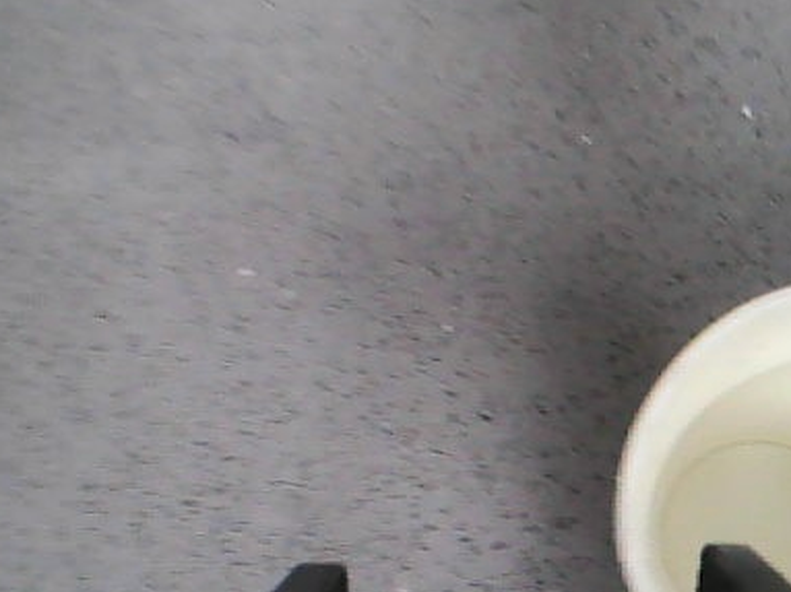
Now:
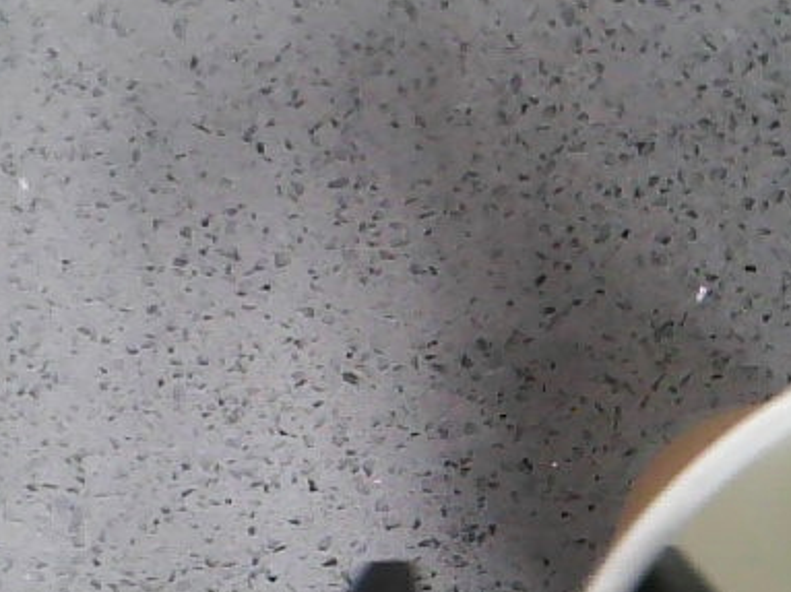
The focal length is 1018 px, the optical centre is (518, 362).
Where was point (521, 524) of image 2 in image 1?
[594, 518]
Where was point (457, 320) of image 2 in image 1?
[557, 383]
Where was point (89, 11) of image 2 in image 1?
[339, 192]
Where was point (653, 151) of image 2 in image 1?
[686, 281]
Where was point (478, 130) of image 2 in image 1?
[576, 265]
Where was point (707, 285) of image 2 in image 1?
hidden
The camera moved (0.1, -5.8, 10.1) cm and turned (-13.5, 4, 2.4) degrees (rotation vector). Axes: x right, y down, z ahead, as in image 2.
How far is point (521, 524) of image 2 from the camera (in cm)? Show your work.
In image 1: (594, 518)
Lens distortion: small
With the camera's turn undone = (594, 518) rotated by (13.5, -4, -2.4) degrees = (524, 275)
Disparity in y = 275 - 524 = -249 px
Pixels from centre = 275 - 362 = -87 px
Depth = (focal length · move down - pixels from centre · move ahead) / disparity = (1018 · (-5.8) - (-87) · 10.1) / (-249) = (-5904.4 - (-878.7)) / (-249) = -5025.7 / (-249) = 20.2 cm
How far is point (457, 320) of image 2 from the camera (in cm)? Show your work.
In image 1: (557, 383)
Lens distortion: small
With the camera's turn undone = (557, 383) rotated by (13.5, -4, -2.4) degrees = (481, 140)
Disparity in y = 140 - 320 = -180 px
Pixels from centre = 140 - 362 = -222 px
Depth = (focal length · move down - pixels from centre · move ahead) / disparity = (1018 · (-5.8) - (-222) · 10.1) / (-180) = (-5904.4 - (-2242.2)) / (-180) = -3662.2 / (-180) = 20.3 cm
